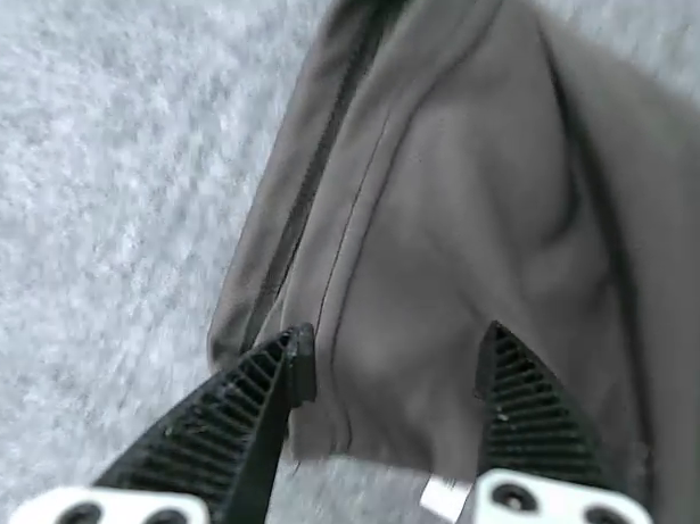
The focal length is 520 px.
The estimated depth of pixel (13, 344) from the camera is 0.17 metres.
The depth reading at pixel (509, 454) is 0.09 metres.
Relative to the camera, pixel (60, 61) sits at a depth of 0.14 metres.
